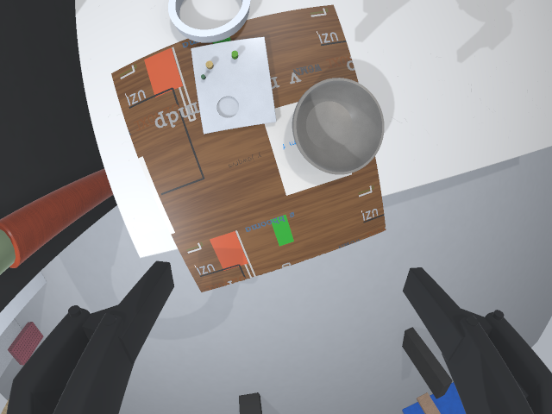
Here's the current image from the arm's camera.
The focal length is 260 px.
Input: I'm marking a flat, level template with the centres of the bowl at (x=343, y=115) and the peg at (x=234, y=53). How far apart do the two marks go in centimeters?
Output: 13.8 cm
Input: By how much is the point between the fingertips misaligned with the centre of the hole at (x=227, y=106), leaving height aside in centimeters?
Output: 8.8 cm
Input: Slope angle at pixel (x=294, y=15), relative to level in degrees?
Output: 0°
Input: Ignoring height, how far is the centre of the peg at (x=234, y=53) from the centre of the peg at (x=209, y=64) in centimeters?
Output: 3.0 cm
